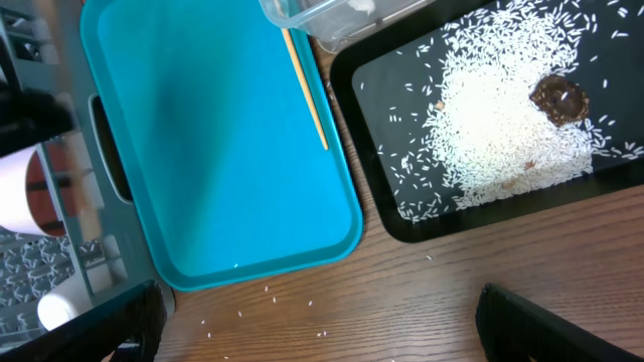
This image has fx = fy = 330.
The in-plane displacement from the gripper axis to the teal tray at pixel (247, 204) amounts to 8.9 centimetres to the left and 12.0 centimetres down.
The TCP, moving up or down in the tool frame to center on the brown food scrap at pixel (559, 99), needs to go 2.3 centimetres up.
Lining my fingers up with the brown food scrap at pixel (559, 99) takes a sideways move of 18.9 centimetres to the right.
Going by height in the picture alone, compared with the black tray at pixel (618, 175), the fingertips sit lower.
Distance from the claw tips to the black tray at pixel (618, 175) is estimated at 28.9 centimetres.
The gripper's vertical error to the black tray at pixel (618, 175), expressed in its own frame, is 3.2 centimetres down.
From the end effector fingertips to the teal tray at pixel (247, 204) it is 31.3 centimetres.
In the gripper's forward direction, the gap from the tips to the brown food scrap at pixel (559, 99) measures 18.9 centimetres.
